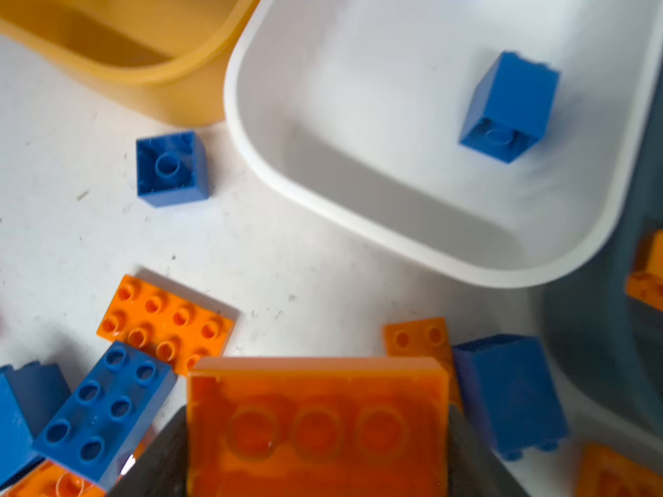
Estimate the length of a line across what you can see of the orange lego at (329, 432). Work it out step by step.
Physical span ≈ 6.3 cm
Endpoints: (188, 432), (446, 432)
Apparent span = 446 − 188 = 258 px
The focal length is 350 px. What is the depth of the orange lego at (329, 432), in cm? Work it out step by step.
Distance from the camera = focal length × physical span / apparent span = 350 × 6.3 / 258 = 8.5 cm
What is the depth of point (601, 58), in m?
0.174
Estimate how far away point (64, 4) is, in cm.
22.7
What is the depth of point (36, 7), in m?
0.214
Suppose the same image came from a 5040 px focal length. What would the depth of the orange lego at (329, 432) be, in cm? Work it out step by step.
Distance from the camera = focal length × physical span / apparent span = 5040 × 6.3 / 258 = 123.1 cm
